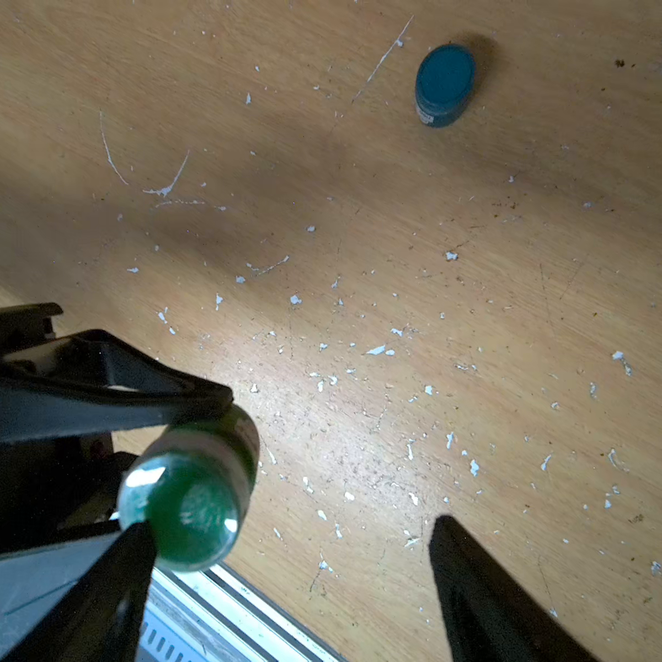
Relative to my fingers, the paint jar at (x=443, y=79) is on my right.
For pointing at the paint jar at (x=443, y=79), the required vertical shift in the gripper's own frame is up.
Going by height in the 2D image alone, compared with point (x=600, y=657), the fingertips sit higher.
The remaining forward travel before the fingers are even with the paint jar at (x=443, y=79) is 19.5 cm.
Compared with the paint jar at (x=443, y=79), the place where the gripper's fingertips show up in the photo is lower.
